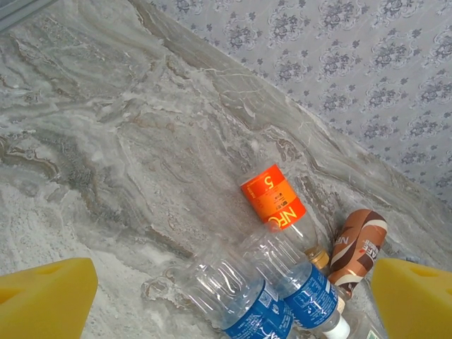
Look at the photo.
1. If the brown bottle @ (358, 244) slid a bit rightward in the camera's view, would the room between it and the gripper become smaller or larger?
Larger
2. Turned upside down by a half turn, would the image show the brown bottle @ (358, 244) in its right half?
No
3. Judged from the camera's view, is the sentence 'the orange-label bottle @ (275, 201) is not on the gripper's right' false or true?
False
